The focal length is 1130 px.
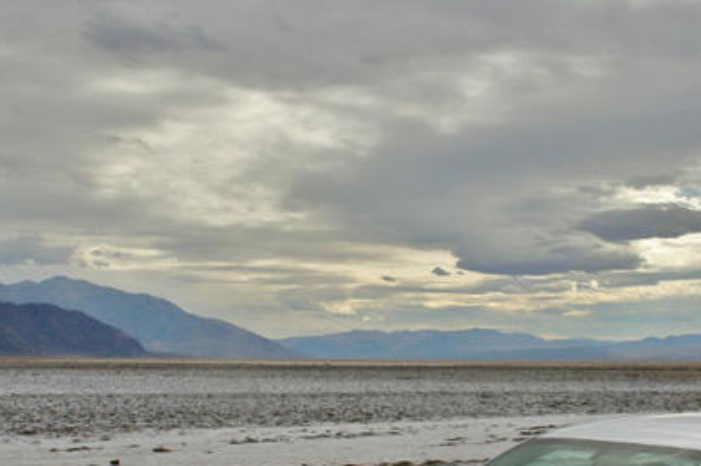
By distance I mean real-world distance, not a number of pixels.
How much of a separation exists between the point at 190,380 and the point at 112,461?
162 ft

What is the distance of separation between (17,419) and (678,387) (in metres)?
39.3

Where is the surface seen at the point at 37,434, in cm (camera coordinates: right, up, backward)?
(-674, -437, -2436)

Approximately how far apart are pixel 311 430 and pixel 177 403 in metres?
13.3

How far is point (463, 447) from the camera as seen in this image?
21.5 meters

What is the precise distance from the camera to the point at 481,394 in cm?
4695

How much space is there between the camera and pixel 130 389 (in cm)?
5113

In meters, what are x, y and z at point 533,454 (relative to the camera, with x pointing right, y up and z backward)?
(0.89, -1.07, -5.36)

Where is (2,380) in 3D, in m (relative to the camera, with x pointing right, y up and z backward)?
(-19.50, -8.36, -63.86)

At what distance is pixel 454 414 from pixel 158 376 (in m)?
46.6

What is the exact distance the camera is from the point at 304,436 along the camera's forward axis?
2403cm

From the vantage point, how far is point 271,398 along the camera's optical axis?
139 ft

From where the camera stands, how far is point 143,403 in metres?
37.8

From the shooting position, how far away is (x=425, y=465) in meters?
17.9

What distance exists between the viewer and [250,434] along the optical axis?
80.4ft

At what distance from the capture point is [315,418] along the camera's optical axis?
30.3m
